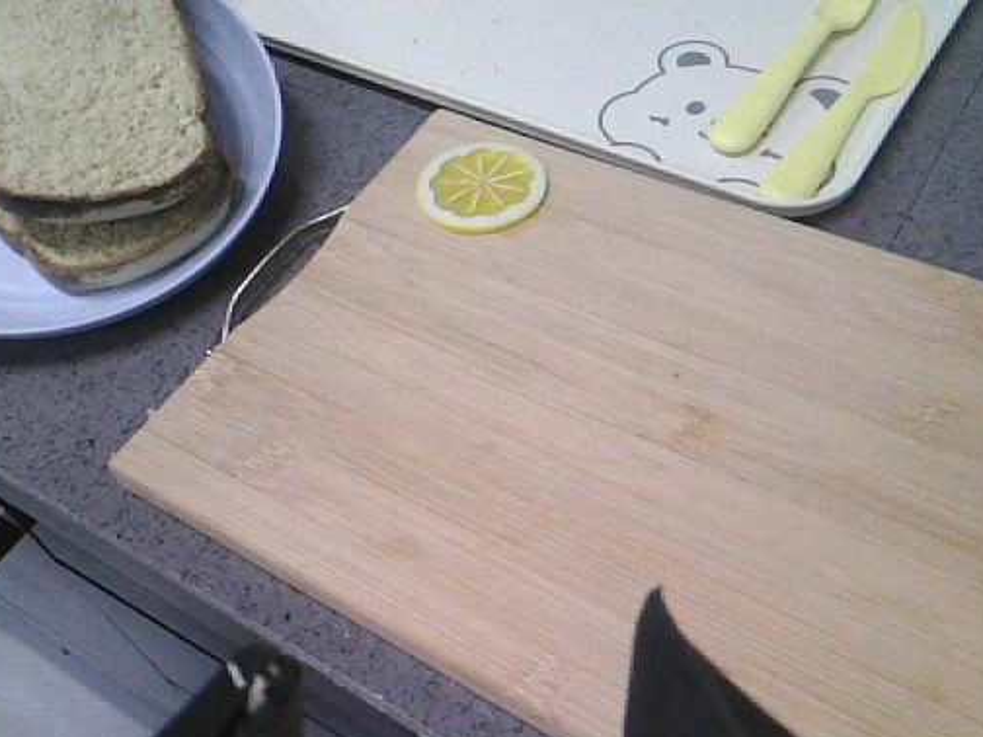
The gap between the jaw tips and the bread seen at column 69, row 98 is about 0.39 meters.
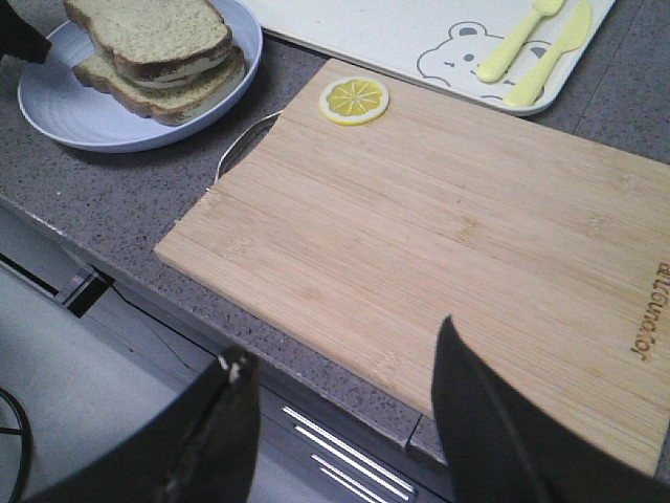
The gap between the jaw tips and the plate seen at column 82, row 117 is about 0.45 meters.
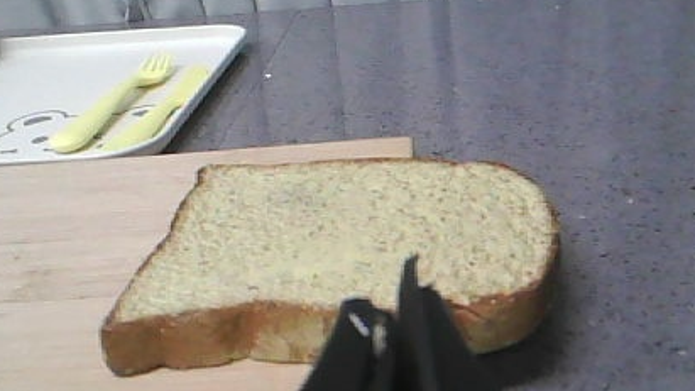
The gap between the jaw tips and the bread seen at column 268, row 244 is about 0.18 meters.
